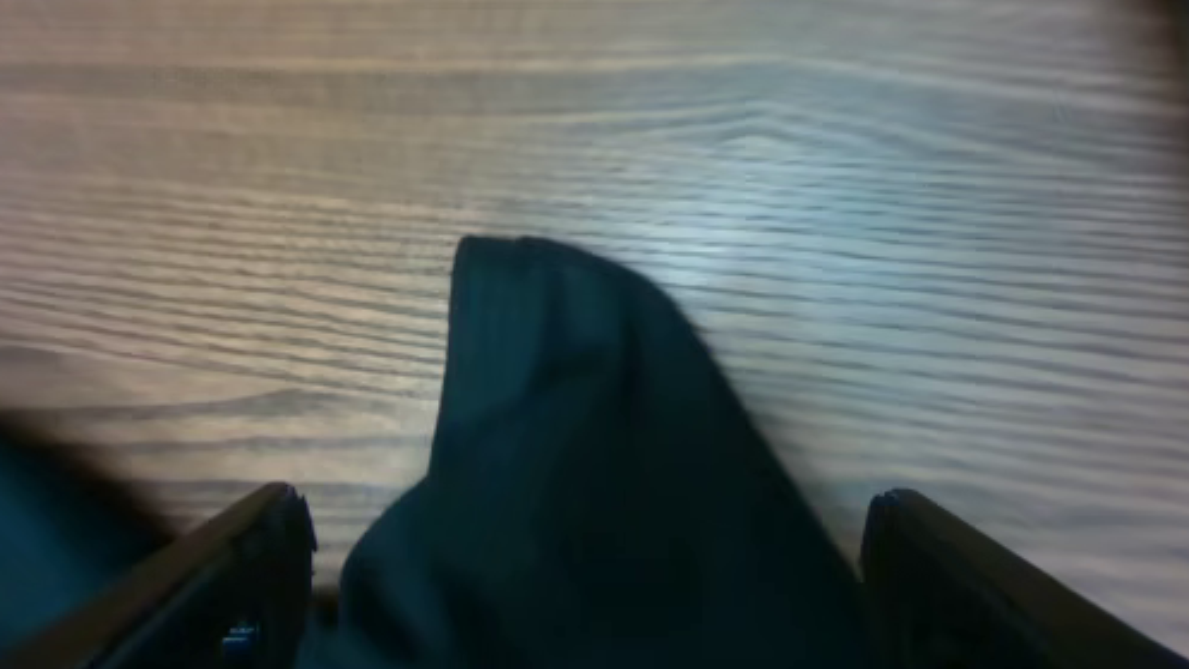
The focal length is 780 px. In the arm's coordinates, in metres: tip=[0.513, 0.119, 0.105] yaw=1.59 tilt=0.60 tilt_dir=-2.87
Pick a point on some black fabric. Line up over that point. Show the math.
Black fabric: pixel (605, 545)
Where the gripper would land: (655, 441)
Gap right in the picture ≈ -0.012 m
Gap up in the picture ≈ -0.026 m
Picture right, in the arm's axes = (cos(yaw), sin(yaw)) = (cos(1.59), sin(1.59)) = (-0.019, 1.000)
Picture up, in the arm's axes = (-sin(yaw), cos(yaw)) = (-1.000, -0.019)
Move = gap right × picture right + gap up × picture up = -0.012 × (-0.019, 1.000) + (-0.026) × (-1.000, -0.019) = (0.026, -0.012) m
Goal = tip + move = (0.513, 0.119) + (0.026, -0.012) = (0.539, 0.107) m
Distance to move = √(0.026² + (-0.012)²) = 0.029 m
Lined up before the move (within 0.02 m)? 0.029 ≥ 0.02, so no
